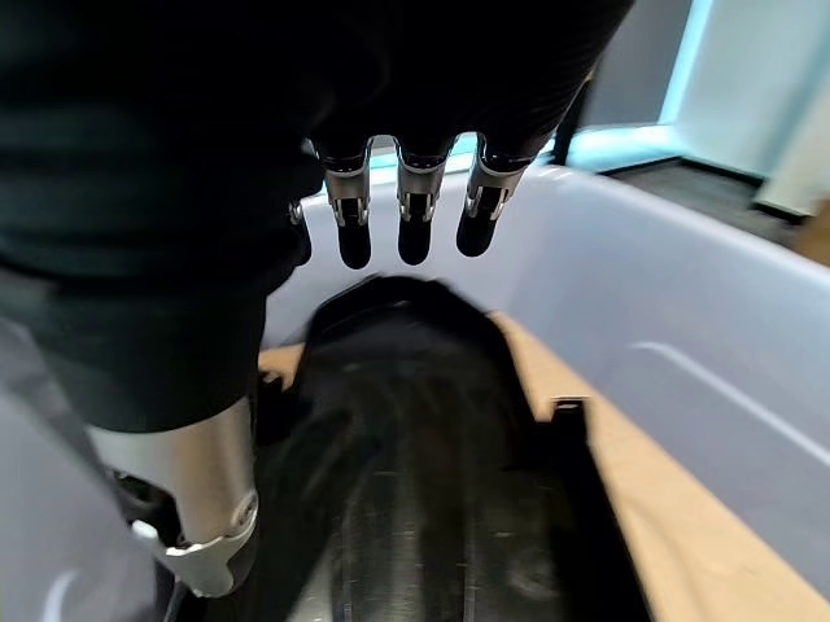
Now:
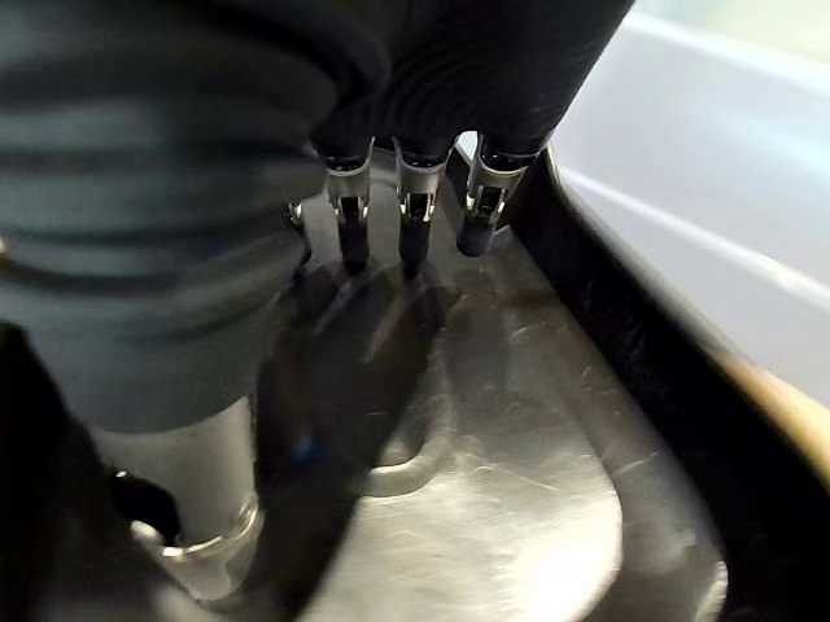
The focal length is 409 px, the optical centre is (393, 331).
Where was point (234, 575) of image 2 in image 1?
on the gripper
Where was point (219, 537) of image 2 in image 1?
on the gripper
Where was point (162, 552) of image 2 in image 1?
on the gripper
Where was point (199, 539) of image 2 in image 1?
on the gripper
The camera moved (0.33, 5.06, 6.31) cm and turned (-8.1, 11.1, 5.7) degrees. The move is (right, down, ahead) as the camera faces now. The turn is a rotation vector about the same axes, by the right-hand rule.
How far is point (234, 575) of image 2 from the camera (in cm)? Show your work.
Same point in image 1: it moves with the camera, so can't triangulate
Estimated depth ≈ 8.5 cm
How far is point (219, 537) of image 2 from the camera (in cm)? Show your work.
Same point in image 1: it moves with the camera, so can't triangulate
Estimated depth ≈ 7.8 cm
